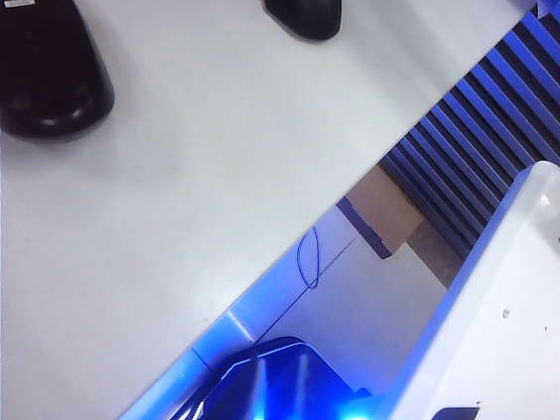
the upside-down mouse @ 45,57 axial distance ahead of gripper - 16 cm
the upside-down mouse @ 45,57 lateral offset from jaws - left 13 cm
